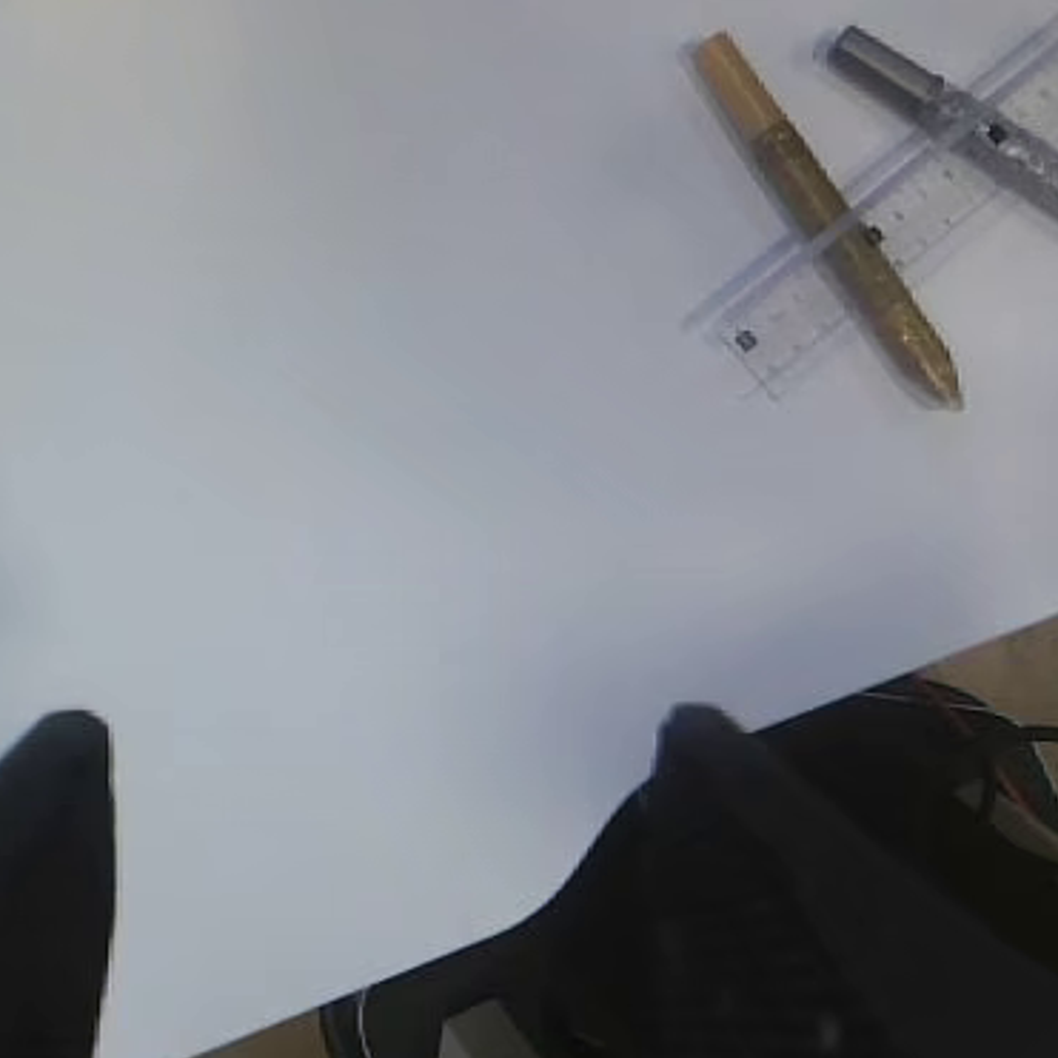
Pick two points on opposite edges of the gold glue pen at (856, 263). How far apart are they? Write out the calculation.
Real size ≈ 13.0 cm
Edge pixels: (704, 42), (956, 409)
Apparent size = √((956 - 704)² + (409 - 42)²) = 445 px
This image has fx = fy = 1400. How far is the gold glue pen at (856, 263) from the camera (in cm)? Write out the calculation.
Depth = focal length × real size / apparent size = 1400 × 13.0 / 445 = 40.9 cm
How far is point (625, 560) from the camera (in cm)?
39.7
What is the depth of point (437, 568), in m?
0.393
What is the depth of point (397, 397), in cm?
40.0
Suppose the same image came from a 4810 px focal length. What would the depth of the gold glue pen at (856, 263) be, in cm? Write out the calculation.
Depth = focal length × real size / apparent size = 4810 × 13.0 / 445 = 140.5 cm
